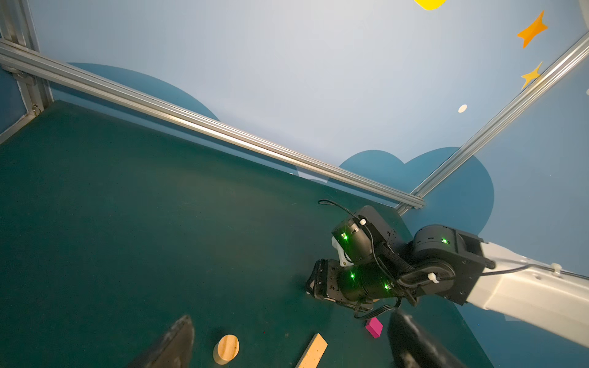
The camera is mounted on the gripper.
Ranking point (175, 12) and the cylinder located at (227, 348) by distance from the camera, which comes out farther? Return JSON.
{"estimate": "point (175, 12)"}
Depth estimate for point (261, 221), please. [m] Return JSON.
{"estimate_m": 0.488}
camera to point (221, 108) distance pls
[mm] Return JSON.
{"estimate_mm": 518}
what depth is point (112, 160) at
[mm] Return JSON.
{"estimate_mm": 404}
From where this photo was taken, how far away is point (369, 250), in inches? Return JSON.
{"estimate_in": 10.3}
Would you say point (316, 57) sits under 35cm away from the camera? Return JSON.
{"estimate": false}
